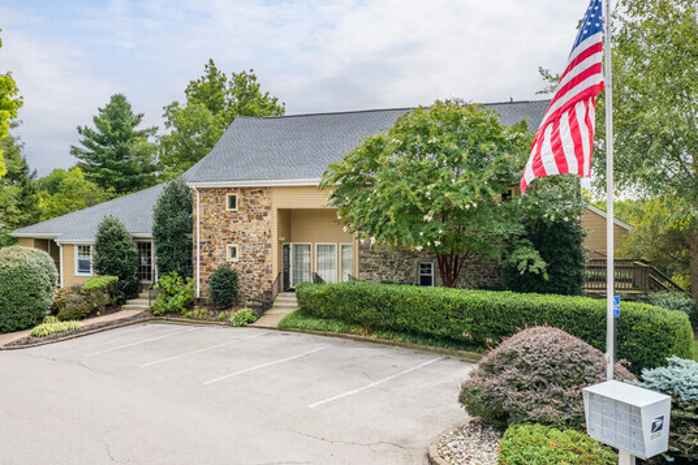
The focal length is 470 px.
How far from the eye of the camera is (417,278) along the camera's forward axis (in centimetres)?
1664

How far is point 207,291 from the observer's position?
705 inches

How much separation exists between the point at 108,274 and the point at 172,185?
14.7 ft

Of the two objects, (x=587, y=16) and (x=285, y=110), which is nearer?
(x=587, y=16)

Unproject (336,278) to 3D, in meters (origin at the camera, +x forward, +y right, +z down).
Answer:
(18.00, -0.48, 1.72)

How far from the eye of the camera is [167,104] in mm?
37708

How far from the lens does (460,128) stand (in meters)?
13.0

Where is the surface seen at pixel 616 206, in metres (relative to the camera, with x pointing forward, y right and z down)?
(37.21, 20.72, -2.05)

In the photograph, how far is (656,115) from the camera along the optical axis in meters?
12.7

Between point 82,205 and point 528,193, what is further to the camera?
point 82,205

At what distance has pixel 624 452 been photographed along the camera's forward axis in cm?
456

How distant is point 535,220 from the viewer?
49.1ft

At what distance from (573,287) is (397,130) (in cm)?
738

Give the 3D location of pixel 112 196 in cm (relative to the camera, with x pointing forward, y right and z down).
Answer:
(3648, -1854, -287)

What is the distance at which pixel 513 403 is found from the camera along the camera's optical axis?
20.2 feet

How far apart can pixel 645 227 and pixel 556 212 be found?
37.8ft

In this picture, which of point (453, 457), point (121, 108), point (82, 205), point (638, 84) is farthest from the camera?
point (121, 108)

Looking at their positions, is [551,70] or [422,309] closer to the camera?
[422,309]

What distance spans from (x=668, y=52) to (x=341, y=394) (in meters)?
13.6

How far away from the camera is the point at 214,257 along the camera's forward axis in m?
17.9

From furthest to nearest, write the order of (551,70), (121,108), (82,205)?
(121,108) → (82,205) → (551,70)

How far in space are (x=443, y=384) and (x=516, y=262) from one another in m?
5.76

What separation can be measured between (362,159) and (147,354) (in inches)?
304
